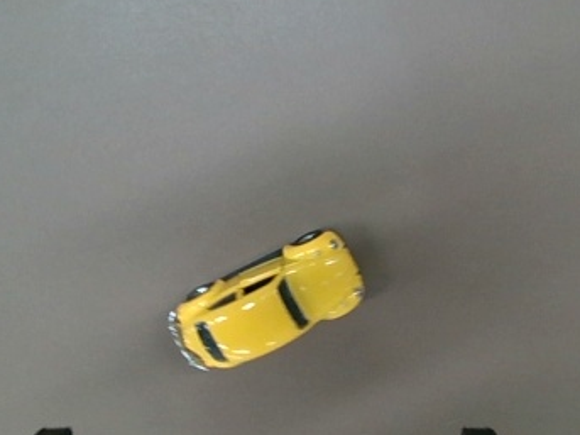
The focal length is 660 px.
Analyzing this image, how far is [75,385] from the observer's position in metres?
0.398

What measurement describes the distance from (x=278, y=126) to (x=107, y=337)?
0.160 m

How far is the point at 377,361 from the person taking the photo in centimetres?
39.4

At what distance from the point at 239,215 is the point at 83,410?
0.155 meters

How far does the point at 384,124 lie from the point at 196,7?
117mm

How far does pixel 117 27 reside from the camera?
341 millimetres

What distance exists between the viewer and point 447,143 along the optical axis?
0.358 m

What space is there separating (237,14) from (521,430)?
0.301 metres

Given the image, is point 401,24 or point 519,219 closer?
point 401,24

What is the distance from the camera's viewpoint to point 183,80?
349 mm

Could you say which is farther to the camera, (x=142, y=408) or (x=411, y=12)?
(x=142, y=408)

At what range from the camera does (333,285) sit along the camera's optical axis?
35.4 centimetres

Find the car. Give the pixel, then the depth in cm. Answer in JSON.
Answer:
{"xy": [269, 298], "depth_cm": 34.6}

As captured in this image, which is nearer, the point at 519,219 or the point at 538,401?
the point at 519,219

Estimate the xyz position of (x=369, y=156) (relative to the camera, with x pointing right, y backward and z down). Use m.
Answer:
(0.044, -0.360, -0.034)

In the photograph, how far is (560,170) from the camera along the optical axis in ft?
1.186

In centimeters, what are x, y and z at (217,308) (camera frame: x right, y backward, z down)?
(-3.8, -35.2, 4.8)

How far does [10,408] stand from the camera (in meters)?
0.402
